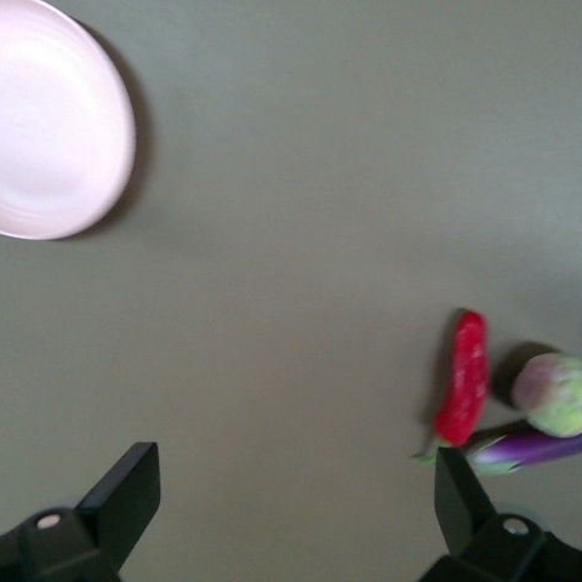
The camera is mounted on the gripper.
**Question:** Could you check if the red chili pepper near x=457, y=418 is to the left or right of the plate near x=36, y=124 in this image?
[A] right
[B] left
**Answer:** A

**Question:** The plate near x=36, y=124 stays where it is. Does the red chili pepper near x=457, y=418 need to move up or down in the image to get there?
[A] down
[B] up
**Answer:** B

